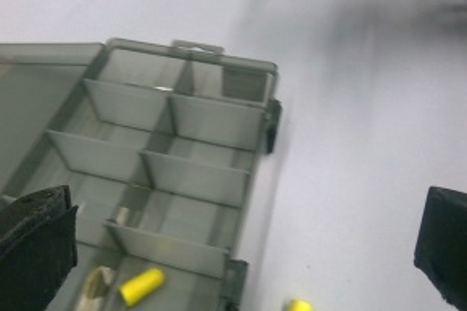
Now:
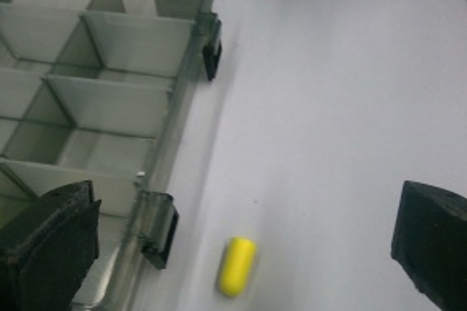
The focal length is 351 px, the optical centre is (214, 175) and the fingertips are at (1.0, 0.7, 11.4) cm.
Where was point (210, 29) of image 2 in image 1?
[274, 115]
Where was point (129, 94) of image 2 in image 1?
[214, 173]
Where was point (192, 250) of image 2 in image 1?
[256, 307]
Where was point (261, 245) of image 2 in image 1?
[315, 307]
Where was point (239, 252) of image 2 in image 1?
out of view
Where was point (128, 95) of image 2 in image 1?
[212, 174]
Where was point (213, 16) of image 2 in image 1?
[277, 104]
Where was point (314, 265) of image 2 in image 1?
out of view
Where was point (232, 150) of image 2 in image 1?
[288, 219]
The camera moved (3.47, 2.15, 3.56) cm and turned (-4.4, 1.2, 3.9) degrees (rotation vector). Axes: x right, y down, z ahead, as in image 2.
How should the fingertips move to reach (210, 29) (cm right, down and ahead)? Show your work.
Match in image 1: (274, 115)
Lens distortion: small
Corrected for the turn = (274, 115) rotated by (4.4, -1.2, -3.9) degrees = (262, 83)
Parallax in y = 83 - 29 = 54 px
Pixels from centre = 83 - 175 = -92 px
Depth = (focal length · move down - pixels from centre · move ahead) / parallax = (351 · 2.15 - (-92) · 3.56) / 54 = (754.65 - (-327.52)) / 54 = 1082.17 / 54 = 20.0 cm
Right of the camera = (x - centre x) · depth / focal length = (210 - 214) · 20.0 / 351 = -0.2 cm
Down from the camera = (y - centre y) · depth / focal length = (29 - 175) · 20.0 / 351 = -8.3 cm
Offset = (right, down, depth) - fingertips = (-0.2, -8.3, 20.0) - (1.0, 0.7, 11.4) = (-1.2, -9.0, 8.6) cm
If I closed now, would that point be between the fingertips? no
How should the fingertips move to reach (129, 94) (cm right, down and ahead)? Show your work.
Match in image 1: (214, 173)
Lens distortion: small
Corrected for the turn = (214, 173) rotated by (4.4, -1.2, -3.9) degrees = (206, 146)
Parallax in x = 206 - 129 = 77 px
Pixels from centre = 206 - 214 = -8 px
Depth = (focal length · move right - pixels from centre · move ahead) / parallax = (351 · 3.47 - (-8) · 3.56) / 77 = (1217.97 - (-28.48)) / 77 = 1246.45 / 77 = 16.2 cm
Right of the camera = (x - centre x) · depth / focal length = (129 - 214) · 16.2 / 351 = -3.9 cm
Down from the camera = (y - centre y) · depth / focal length = (94 - 175) · 16.2 / 351 = -3.7 cm
Offset = (right, down, depth) - fingertips = (-3.9, -3.7, 16.2) - (1.0, 0.7, 11.4) = (-4.9, -4.4, 4.8) cm
If I closed now, would that point be between the fingertips? no
